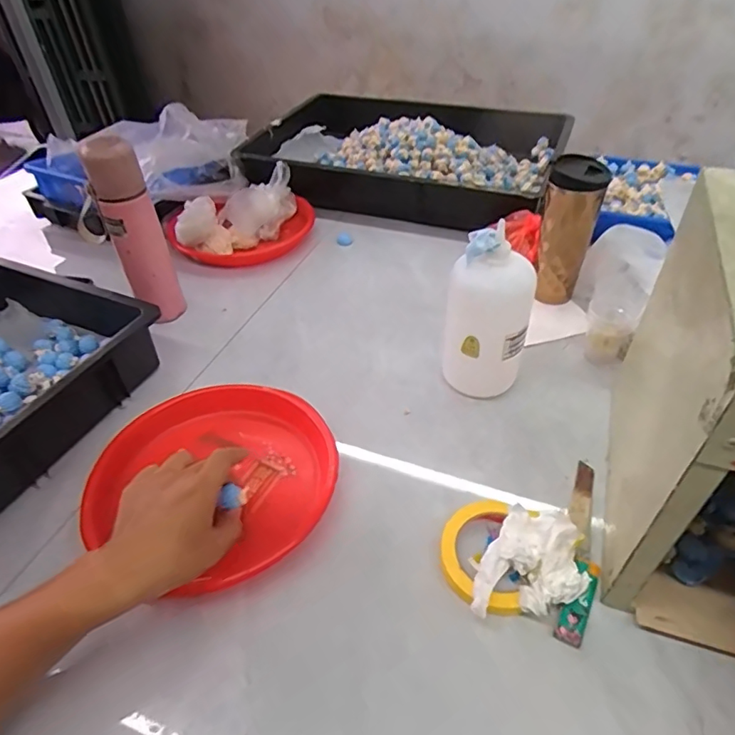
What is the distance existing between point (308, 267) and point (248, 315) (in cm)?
15.0

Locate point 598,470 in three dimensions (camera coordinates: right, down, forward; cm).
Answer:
(25.2, 11.2, 57.4)

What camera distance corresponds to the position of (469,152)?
1031mm

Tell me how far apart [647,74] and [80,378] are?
1998mm

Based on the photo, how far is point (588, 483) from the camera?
0.559 metres

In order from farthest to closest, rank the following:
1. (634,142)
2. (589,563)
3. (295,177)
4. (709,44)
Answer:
1. (634,142)
2. (709,44)
3. (295,177)
4. (589,563)

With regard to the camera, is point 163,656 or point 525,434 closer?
point 163,656

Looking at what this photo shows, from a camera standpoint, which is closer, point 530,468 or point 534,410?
point 530,468

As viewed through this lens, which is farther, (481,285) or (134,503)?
(481,285)

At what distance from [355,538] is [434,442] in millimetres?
157

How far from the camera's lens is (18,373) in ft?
2.148

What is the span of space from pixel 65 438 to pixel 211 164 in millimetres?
589

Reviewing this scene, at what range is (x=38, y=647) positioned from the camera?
0.386m

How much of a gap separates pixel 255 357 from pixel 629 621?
1.781 feet

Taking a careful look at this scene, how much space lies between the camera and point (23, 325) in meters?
0.754

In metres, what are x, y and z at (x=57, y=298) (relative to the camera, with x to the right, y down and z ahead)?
(-0.427, -0.096, 0.727)

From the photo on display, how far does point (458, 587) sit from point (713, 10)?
77.38 inches

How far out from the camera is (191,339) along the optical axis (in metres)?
0.754

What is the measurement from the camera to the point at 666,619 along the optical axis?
17.68 inches

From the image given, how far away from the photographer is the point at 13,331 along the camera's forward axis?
0.752 meters

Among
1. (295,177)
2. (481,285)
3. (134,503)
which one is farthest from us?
(295,177)

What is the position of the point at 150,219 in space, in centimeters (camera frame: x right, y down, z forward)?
(-28.3, -19.4, 68.7)

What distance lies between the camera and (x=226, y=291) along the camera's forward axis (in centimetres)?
83.2
